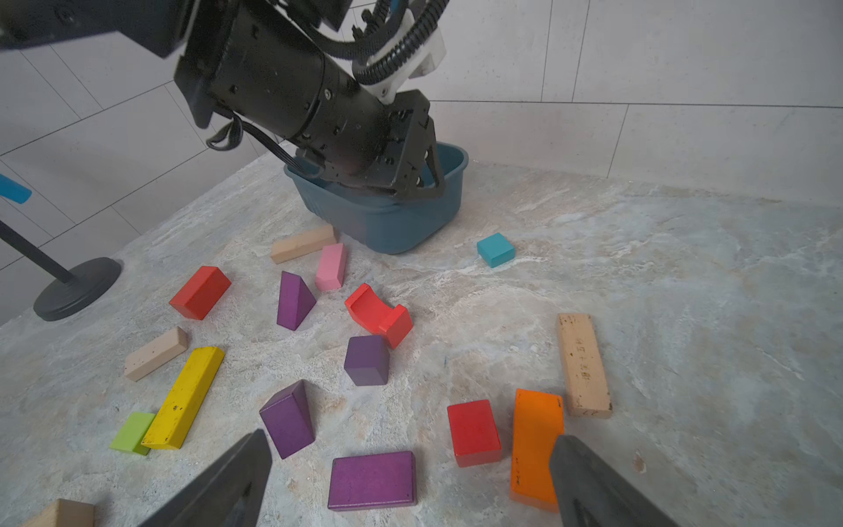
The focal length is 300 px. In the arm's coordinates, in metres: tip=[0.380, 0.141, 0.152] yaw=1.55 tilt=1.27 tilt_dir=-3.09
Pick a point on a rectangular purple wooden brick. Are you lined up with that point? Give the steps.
Rectangular purple wooden brick: at (373, 481)
Going straight down, the gripper lands at: (454, 523)
Offset right in the image ≈ -0.052 m
Offset up in the image ≈ 0.020 m
Image right, in the arm's axes = (cos(yaw), sin(yaw)) = (cos(1.55), sin(1.55)) = (0.021, 1.000)
Image up, in the arm's axes = (-sin(yaw), cos(yaw)) = (-1.000, 0.021)
Move = offset right * image right + offset up * image up = -0.052 * (0.021, 1.000) + 0.020 * (-1.000, 0.021) = (-0.021, -0.052) m
Target = tip + move = (0.380, 0.141) + (-0.021, -0.052) = (0.359, 0.089) m
Distance to move = sqrt((-0.021)^2 + (-0.052)^2) = 0.056 m
Lined up (within 0.02 m)? 0.056 >= 0.02, so no
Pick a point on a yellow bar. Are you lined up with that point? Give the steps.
Yellow bar: at (168, 431)
Going straight down, the gripper lands at: (454, 523)
Offset right in the image ≈ -0.244 m
Offset up in the image ≈ 0.061 m
Image right, in the arm's axes = (cos(yaw), sin(yaw)) = (cos(1.55), sin(1.55)) = (0.021, 1.000)
Image up, in the arm's axes = (-sin(yaw), cos(yaw)) = (-1.000, 0.021)
Move = offset right * image right + offset up * image up = -0.244 * (0.021, 1.000) + 0.061 * (-1.000, 0.021) = (-0.066, -0.243) m
Target = tip + move = (0.380, 0.141) + (-0.066, -0.243) = (0.314, -0.102) m
Distance to move = sqrt((-0.066)^2 + (-0.243)^2) = 0.252 m
Lined up (within 0.02 m)? 0.252 >= 0.02, so no
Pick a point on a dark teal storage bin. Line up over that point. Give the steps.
Dark teal storage bin: at (390, 227)
Going straight down, the gripper lands at: (454, 523)
Offset right in the image ≈ -0.040 m
Offset up in the image ≈ 0.219 m
Image right, in the arm's axes = (cos(yaw), sin(yaw)) = (cos(1.55), sin(1.55)) = (0.021, 1.000)
Image up, in the arm's axes = (-sin(yaw), cos(yaw)) = (-1.000, 0.021)
Move = offset right * image right + offset up * image up = -0.040 * (0.021, 1.000) + 0.219 * (-1.000, 0.021) = (-0.220, -0.035) m
Target = tip + move = (0.380, 0.141) + (-0.220, -0.035) = (0.160, 0.106) m
Distance to move = sqrt((-0.220)^2 + (-0.035)^2) = 0.223 m
Lined up before the move (within 0.02 m)? 0.223 >= 0.02, so no
